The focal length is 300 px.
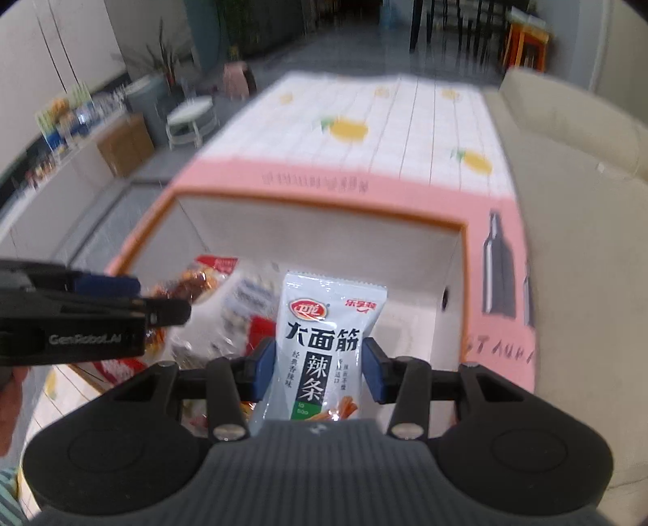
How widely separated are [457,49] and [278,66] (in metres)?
1.959

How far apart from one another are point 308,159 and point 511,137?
1.467ft

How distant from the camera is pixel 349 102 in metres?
0.608

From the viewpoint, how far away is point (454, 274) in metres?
0.234

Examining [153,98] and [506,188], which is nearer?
[506,188]

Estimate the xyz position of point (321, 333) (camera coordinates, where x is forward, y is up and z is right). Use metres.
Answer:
(0.146, -0.029, 0.000)

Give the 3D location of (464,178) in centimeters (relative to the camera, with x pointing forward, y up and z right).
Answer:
(42.0, 14.8, 22.4)

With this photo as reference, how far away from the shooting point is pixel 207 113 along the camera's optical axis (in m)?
1.328

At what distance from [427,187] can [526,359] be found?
273 millimetres

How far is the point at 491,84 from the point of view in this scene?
5.642 ft

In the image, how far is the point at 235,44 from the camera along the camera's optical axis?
2.164 metres

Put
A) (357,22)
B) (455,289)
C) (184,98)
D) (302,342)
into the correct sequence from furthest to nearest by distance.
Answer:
(357,22) > (184,98) > (455,289) > (302,342)

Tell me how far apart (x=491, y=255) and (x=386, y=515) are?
0.361 m

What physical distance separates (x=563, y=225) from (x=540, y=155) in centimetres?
21.7

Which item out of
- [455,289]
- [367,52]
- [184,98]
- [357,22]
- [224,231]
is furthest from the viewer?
[357,22]

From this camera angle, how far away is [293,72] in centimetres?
194.6

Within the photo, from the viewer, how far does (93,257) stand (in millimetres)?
1002

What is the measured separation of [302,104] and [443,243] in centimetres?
54.9

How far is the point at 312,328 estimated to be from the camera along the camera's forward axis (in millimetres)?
147

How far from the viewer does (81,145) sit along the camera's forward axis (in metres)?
1.091

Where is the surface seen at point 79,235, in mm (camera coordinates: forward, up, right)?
(1116, 183, -1156)

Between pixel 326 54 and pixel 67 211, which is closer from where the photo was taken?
pixel 67 211
